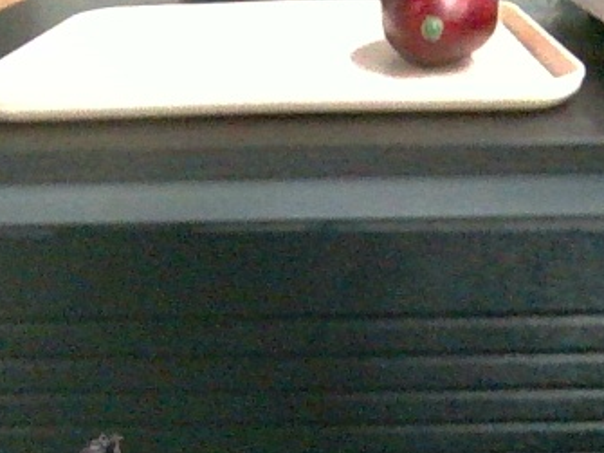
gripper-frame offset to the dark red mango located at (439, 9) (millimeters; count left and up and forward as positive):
[-40, +2, +310]
